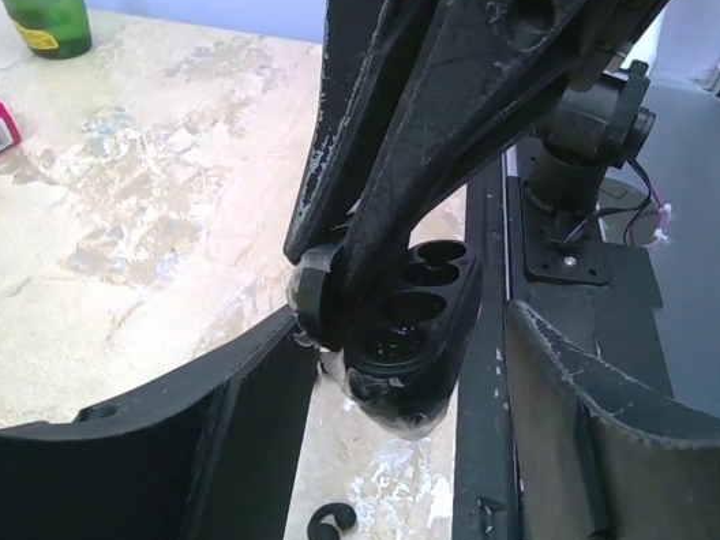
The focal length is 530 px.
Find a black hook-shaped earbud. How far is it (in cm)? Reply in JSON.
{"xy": [329, 524], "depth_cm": 28.4}
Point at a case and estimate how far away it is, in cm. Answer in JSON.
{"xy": [411, 315], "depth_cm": 12.9}
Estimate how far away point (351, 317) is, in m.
0.12
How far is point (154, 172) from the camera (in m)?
0.46
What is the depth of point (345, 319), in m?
0.12
